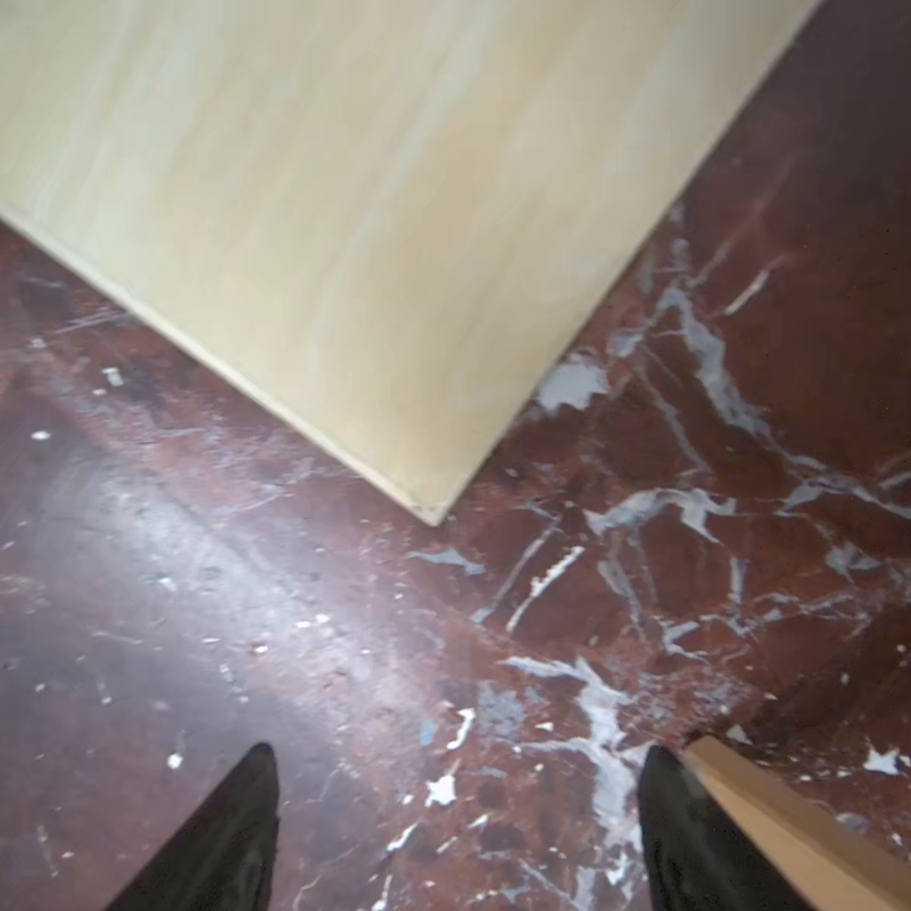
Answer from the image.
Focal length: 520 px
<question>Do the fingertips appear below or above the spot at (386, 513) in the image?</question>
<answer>below</answer>
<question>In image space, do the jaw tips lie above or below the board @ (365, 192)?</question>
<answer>below</answer>
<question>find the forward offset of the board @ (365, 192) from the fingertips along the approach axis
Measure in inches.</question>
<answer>2.8</answer>
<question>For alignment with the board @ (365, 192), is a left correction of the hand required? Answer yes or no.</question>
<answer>yes</answer>
